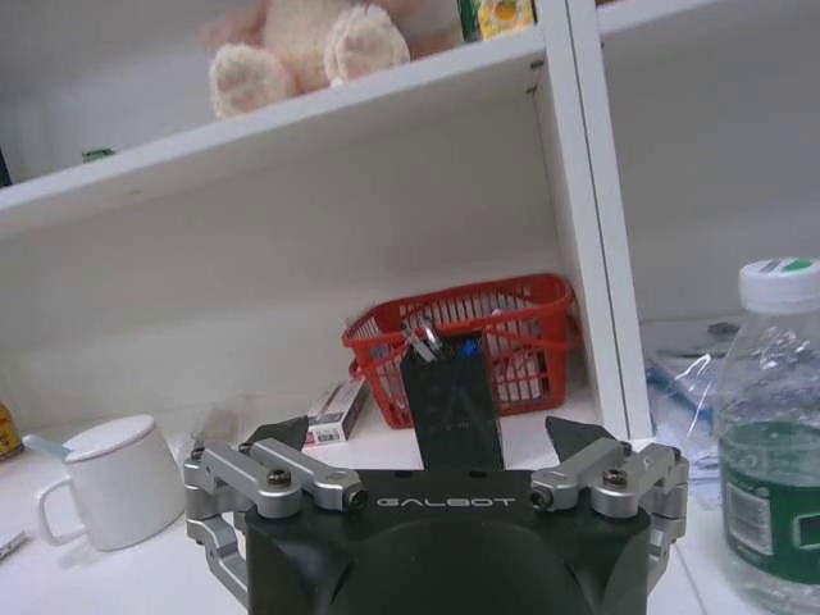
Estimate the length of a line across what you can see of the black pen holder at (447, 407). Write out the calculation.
Actual size: about 6.8 cm
Opposite edges: (412, 414), (492, 399)
Size in pixels = sqrt((492 - 412)^2 + (414 - 399)^2) = 81 px
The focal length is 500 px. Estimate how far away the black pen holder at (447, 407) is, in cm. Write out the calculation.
Depth = focal length * actual size / size in pixels = 500 * 6.8 / 81 = 42.0 cm
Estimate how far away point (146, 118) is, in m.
0.697
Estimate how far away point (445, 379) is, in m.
0.412
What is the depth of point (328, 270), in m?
0.699
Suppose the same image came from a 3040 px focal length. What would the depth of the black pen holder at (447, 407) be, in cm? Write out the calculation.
Depth = focal length * actual size / size in pixels = 3040 * 6.8 / 81 = 255.2 cm
